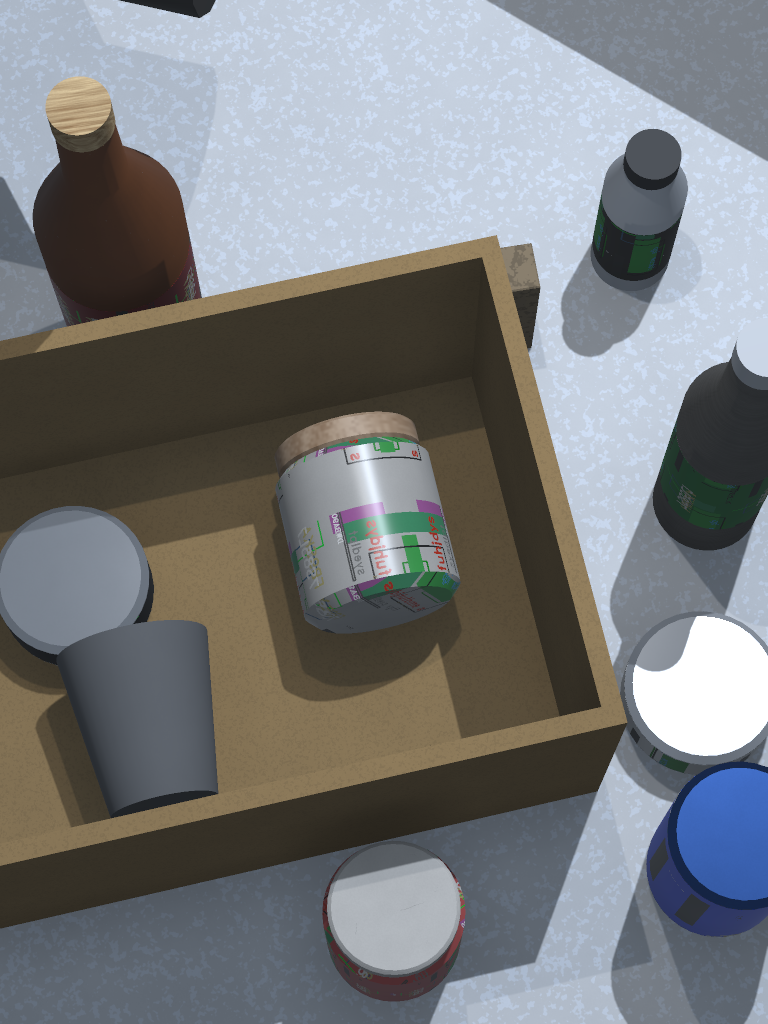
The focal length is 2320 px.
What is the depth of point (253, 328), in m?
1.194
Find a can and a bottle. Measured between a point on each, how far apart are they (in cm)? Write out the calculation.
Can: at (72, 579), depth: about 126.1 cm
Bottle: at (639, 212), depth: about 126.0 cm
Difference in the image plane: about 36.8 cm
Depth difference = 126.1 - 126.0 = 0.1 cm
Straight-line distance = sqrt(difference in the image plane^2 + depth difference^2) = sqrt(36.8^2 + 0.1^2) = 36.8 cm
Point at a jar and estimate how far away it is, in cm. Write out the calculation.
Position in the image: (364, 523)
Edges: (337, 417), (389, 626)
Size in the image = sqrt((389 - 337)^2 + (626 - 417)^2) = 215 px
Physical size: about 12.2 cm
Depth = focal length * physical size / size in the image = 2320 * 12.2 / 215 = 131.6 cm
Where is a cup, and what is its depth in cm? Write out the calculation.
Position in the image: (145, 712)
Edges: (80, 730), (211, 700)
Size in the image = sqrt((211 - 80)^2 + (730 - 700)^2) = 134 px
Physical size: about 7.0 cm
Depth = focal length * physical size / size in the image = 2320 * 7.0 / 134 = 121.2 cm
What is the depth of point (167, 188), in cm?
115.4
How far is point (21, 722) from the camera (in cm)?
127.2
